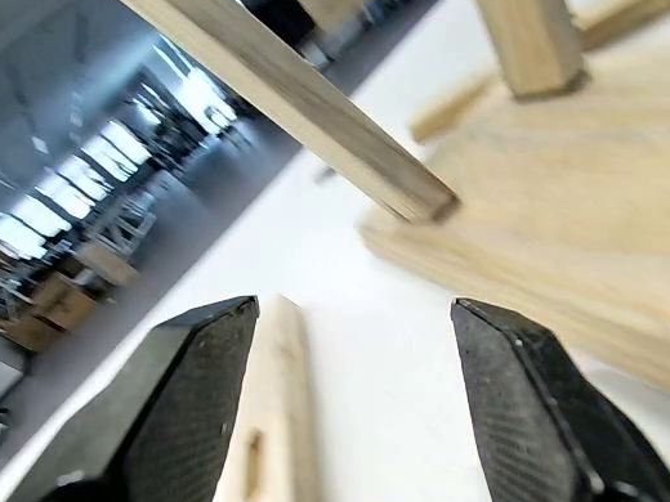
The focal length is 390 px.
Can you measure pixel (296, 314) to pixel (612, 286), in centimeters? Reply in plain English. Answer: From pixel (296, 314) to pixel (612, 286) it is 16.1 cm.
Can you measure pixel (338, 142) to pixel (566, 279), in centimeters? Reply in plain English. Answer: From pixel (338, 142) to pixel (566, 279) it is 10.4 cm.
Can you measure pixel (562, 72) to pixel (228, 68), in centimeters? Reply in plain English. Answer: From pixel (562, 72) to pixel (228, 68) it is 15.3 cm.
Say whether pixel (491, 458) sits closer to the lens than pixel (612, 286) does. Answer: Yes.
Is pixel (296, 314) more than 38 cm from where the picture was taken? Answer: No.
